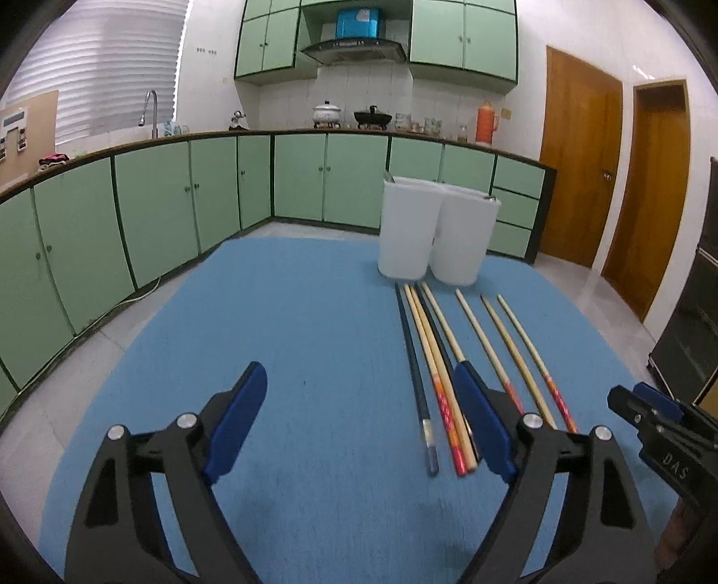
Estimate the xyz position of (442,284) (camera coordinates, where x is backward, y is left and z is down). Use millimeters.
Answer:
(-362, -110, -15)

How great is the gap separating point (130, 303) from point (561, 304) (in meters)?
1.677

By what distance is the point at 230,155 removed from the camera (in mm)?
1510

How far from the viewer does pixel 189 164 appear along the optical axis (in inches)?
46.93

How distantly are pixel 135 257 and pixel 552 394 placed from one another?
156.7 cm

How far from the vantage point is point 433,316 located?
29.7cm

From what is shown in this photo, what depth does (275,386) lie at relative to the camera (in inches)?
7.81

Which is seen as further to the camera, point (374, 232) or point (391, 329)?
point (374, 232)

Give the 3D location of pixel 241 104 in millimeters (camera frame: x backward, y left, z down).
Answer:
(-1996, 1142, -1818)

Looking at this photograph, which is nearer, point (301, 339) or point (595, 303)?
point (301, 339)

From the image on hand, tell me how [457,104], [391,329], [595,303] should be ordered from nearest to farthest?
[391,329]
[595,303]
[457,104]

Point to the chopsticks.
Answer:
[449, 355]

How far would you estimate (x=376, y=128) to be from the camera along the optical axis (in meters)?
1.915

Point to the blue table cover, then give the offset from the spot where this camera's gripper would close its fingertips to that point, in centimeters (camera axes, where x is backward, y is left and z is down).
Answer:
(287, 314), offset (-14.9, 7.5, -1.5)

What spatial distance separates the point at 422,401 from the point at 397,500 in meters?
0.079

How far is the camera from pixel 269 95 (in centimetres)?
217.2

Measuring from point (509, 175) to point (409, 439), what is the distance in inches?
76.50

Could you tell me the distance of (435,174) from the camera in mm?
1727

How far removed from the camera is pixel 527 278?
1.349 ft
